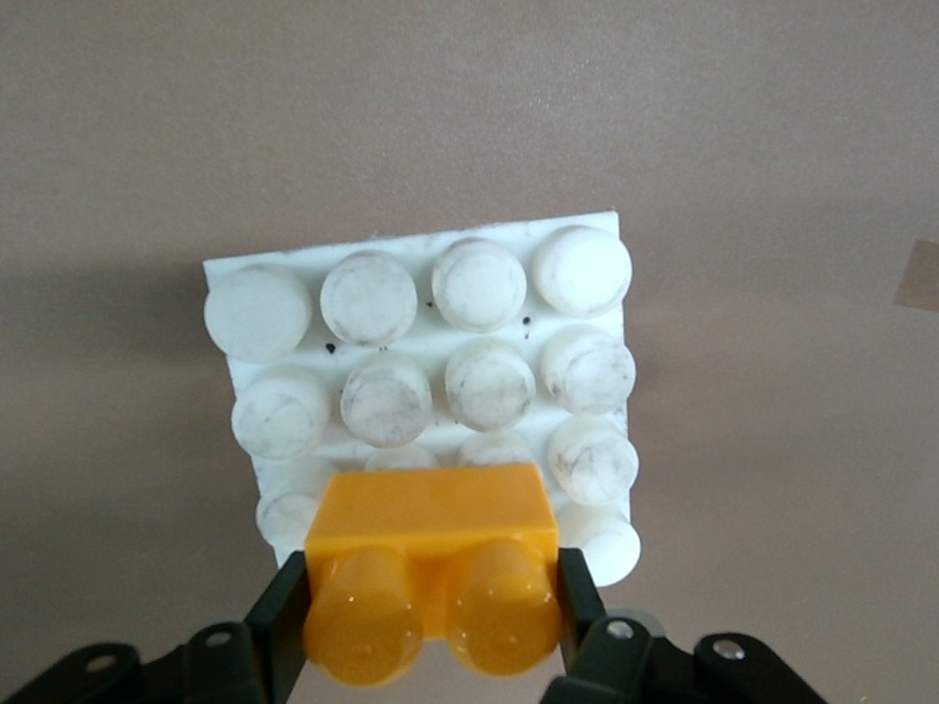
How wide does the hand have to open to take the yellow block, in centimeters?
Approximately 5.8 cm.
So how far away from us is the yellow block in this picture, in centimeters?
It's about 13.5 cm away.
